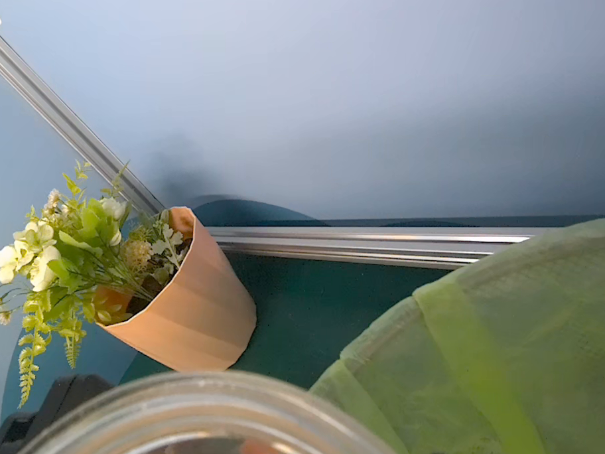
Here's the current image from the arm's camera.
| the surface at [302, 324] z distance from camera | 25 inches |
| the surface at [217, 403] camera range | 3 inches |
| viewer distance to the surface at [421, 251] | 21 inches |
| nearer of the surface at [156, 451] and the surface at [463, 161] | The surface at [156, 451] |
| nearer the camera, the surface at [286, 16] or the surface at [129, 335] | The surface at [286, 16] |
